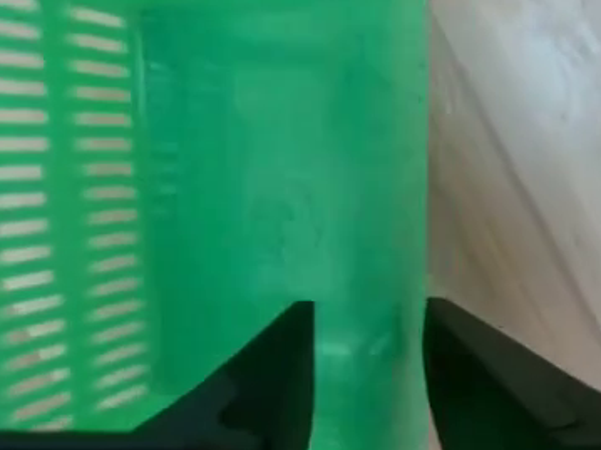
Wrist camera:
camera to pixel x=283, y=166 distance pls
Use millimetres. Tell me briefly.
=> The camera is 149 mm from pixel x=283, y=166.
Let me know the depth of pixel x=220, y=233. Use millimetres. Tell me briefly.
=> Somewhere near 157 mm.
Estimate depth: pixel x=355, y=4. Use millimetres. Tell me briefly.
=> Approximately 138 mm.
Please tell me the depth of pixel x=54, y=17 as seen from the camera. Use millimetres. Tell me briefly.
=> The depth is 138 mm.
